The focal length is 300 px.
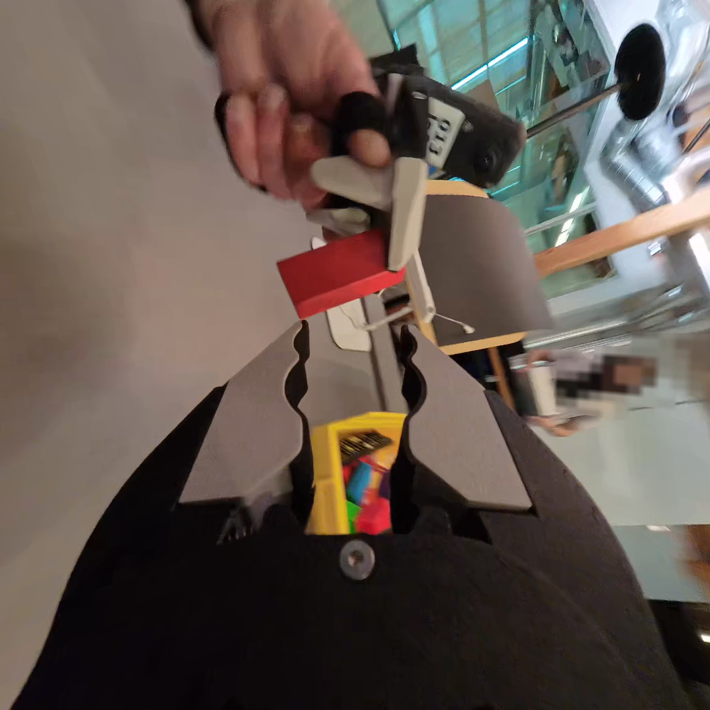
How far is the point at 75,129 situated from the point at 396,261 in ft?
0.999

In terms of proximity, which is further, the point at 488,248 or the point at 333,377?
the point at 488,248

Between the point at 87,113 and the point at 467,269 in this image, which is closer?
the point at 87,113

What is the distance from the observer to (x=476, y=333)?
1.730 feet

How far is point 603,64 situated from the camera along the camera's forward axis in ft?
10.272

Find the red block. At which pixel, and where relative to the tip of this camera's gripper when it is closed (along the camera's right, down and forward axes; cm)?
(338, 273), offset (-0.9, -2.6, -0.4)

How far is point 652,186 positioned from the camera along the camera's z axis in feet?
9.399

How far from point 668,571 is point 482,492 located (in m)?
8.006

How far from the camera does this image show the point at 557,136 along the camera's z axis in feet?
13.514

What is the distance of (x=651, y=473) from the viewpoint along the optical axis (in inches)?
142.26

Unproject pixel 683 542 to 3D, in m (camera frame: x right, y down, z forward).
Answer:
(5.434, 3.100, 4.921)

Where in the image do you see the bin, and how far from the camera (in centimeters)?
(326,461), 36.0 centimeters

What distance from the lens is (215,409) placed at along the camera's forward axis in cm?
8.4

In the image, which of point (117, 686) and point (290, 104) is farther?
point (290, 104)

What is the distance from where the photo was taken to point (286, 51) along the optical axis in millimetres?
166

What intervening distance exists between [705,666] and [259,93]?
860.6cm

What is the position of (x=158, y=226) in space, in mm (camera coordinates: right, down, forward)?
(-190, -125, 288)

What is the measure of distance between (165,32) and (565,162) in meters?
5.507

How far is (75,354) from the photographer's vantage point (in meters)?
0.205
